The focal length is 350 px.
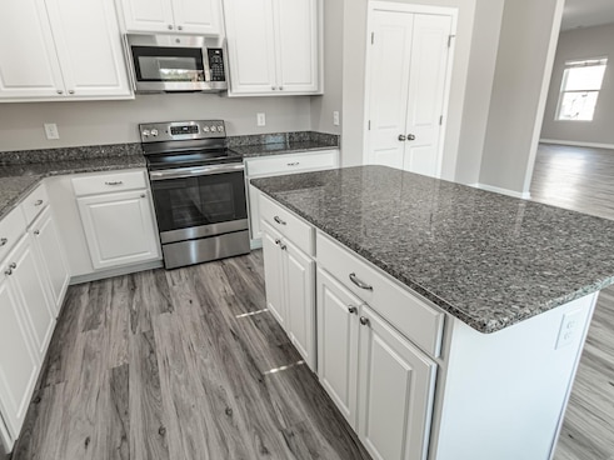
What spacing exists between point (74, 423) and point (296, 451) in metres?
1.04

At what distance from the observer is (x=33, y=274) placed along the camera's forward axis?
1.92m

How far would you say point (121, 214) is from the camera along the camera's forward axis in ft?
8.92

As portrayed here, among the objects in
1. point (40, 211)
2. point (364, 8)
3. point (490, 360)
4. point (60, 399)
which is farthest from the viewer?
point (364, 8)

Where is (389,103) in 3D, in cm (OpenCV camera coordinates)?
(80, -125, 340)

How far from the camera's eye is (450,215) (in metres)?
1.40

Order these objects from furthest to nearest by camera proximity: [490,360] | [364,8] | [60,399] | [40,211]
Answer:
[364,8] → [40,211] → [60,399] → [490,360]

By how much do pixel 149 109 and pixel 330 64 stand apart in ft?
5.58

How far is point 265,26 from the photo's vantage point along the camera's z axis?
297cm

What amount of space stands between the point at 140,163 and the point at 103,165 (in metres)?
0.27

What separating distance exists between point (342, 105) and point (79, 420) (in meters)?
2.89

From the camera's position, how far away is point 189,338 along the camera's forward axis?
2.18m

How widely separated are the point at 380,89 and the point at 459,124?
120 centimetres

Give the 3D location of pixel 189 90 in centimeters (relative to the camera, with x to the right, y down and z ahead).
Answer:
(-98, -117, 285)

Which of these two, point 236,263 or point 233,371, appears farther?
point 236,263

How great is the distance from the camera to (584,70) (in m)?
9.05

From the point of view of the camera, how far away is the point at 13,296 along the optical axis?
1.60m

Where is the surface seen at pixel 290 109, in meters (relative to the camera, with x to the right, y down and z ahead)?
(-0.18, -1.28, 3.65)

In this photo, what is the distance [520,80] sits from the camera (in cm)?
437

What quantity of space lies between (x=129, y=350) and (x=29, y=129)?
2063 millimetres

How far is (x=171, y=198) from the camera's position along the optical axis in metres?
2.80

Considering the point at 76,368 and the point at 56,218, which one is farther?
the point at 56,218

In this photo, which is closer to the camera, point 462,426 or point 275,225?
point 462,426
